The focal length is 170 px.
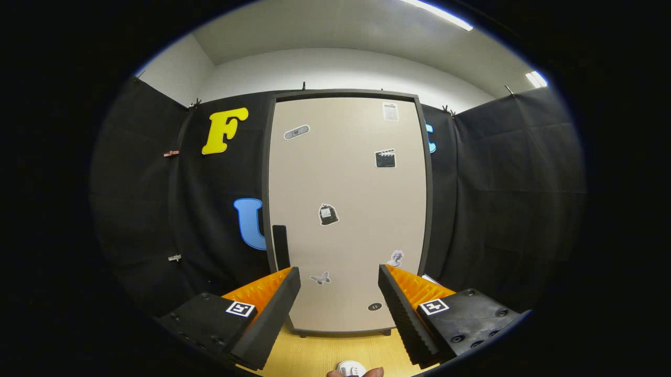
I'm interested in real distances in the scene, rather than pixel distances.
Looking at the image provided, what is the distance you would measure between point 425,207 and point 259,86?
1.09 metres

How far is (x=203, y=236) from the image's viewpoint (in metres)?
0.67

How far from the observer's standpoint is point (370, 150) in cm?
32.1

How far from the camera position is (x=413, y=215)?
12.64 inches

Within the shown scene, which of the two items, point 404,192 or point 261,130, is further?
point 261,130

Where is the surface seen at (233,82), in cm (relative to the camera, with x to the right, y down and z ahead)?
(-69.9, -84.8, 71.3)

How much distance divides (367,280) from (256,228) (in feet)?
1.99

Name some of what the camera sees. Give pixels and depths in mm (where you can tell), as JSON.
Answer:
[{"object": "glossy wood-grain floor", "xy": [320, 356]}, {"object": "shoe cabinet door", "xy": [348, 209], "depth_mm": 326}]

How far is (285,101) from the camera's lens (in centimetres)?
32.5

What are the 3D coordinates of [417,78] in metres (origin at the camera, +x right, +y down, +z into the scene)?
(0.574, -0.985, 0.875)

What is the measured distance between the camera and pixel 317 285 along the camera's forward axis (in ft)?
1.09

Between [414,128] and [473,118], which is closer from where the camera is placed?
[414,128]

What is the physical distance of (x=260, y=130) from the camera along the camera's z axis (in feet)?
2.41

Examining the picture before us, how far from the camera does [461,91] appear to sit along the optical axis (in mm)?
915

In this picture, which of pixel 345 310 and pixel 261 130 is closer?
pixel 345 310

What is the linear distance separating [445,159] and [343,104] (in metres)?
0.84

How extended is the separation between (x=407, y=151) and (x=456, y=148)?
872 millimetres

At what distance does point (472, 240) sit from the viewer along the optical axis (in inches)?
29.36
